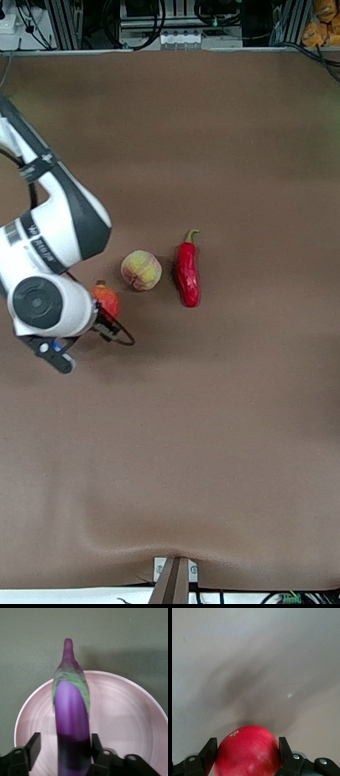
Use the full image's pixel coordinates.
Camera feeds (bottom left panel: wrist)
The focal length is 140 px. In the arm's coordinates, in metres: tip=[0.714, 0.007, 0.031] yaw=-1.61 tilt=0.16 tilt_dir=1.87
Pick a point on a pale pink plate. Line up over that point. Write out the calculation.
Pale pink plate: at (129, 719)
Going straight down, the gripper lands at: (65, 744)
Offset right in the picture: about 0.078 m
Offset up in the picture: about 0.027 m
Picture right, in the arm's axes = (cos(yaw), sin(yaw)) = (cos(-1.61), sin(-1.61)) = (-0.039, -0.999)
Picture up, in the arm's axes = (-sin(yaw), cos(yaw)) = (0.999, -0.039)
Move = offset right * picture right + offset up * picture up = 0.078 * (-0.039, -0.999) + 0.027 * (0.999, -0.039) = (0.024, -0.079) m
Goal = tip + move = (0.714, 0.007) + (0.024, -0.079) = (0.738, -0.072) m
Distance to move = sqrt(0.024^2 + (-0.079)^2) = 0.083 m
Lined up before the move (within 0.02 m)? 0.083 >= 0.02, so no
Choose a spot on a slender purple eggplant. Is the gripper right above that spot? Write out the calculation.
Slender purple eggplant: at (70, 727)
Going straight down, the gripper lands at: (65, 744)
Offset right in the picture: about 0.013 m
Offset up in the picture: about 0.039 m
Picture right, in the arm's axes = (cos(yaw), sin(yaw)) = (cos(-1.61), sin(-1.61)) = (-0.039, -0.999)
Picture up, in the arm's axes = (-sin(yaw), cos(yaw)) = (0.999, -0.039)
Move = offset right * picture right + offset up * picture up = 0.013 * (-0.039, -0.999) + 0.039 * (0.999, -0.039) = (0.038, -0.015) m
Goal = tip + move = (0.714, 0.007) + (0.038, -0.015) = (0.752, -0.008) m
Distance to move = sqrt(0.038^2 + (-0.015)^2) = 0.041 m
Lined up (within 0.02 m)? 0.041 >= 0.02, so no
